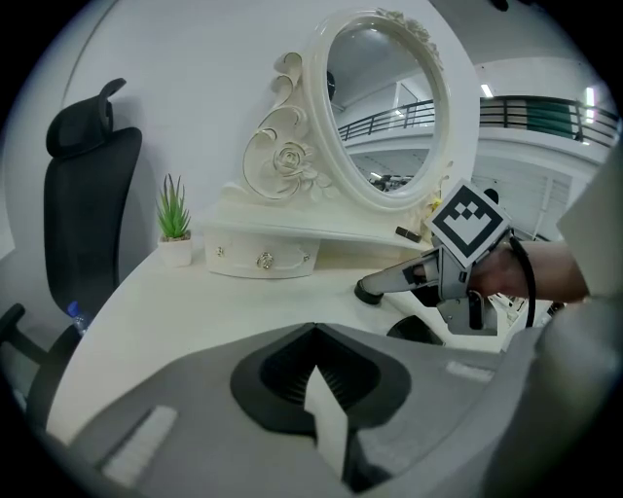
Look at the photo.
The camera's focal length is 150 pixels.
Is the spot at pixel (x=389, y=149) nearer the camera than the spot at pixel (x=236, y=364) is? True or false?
false
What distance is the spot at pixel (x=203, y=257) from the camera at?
22.2 cm
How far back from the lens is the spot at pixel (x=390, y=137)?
271.1 cm
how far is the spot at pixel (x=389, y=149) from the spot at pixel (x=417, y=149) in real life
75.5 cm
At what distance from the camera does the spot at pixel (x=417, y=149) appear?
226.0 cm
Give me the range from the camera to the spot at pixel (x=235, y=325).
13.6 cm
